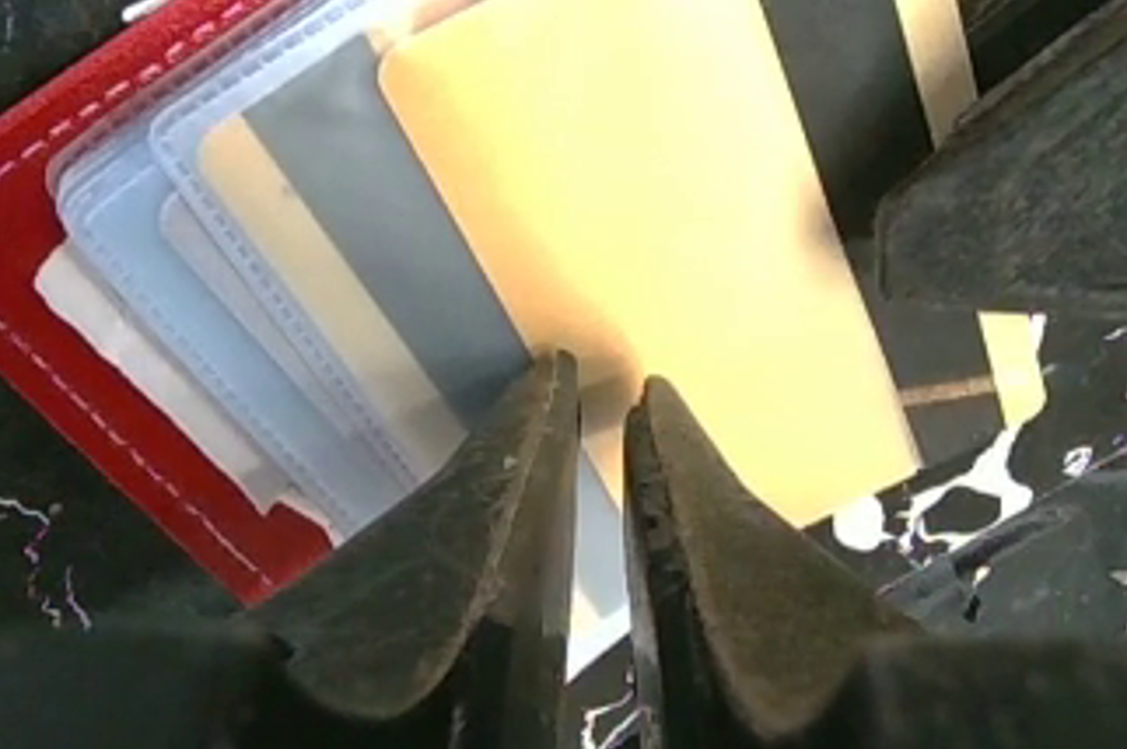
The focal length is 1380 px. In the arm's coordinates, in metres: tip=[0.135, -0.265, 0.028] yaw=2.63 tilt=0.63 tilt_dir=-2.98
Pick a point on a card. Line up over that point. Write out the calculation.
Card: pixel (656, 131)
Where the gripper would land: (589, 395)
Gap right in the picture ≈ 0.007 m
Gap up in the picture ≈ 0.031 m
Picture right, in the arm's axes = (cos(yaw), sin(yaw)) = (cos(2.63), sin(2.63)) = (-0.872, 0.490)
Picture up, in the arm's axes = (-sin(yaw), cos(yaw)) = (-0.490, -0.872)
Move = gap right × picture right + gap up × picture up = 0.007 × (-0.872, 0.490) + 0.031 × (-0.490, -0.872) = (-0.021, -0.024) m
Goal = tip + move = (0.135, -0.265) + (-0.021, -0.024) = (0.114, -0.289) m
Length of the move = √((-0.021)² + (-0.024)²) = 0.032 m
Lined up to begin with (within 0.02 m)? 0.032 ≥ 0.02, so no
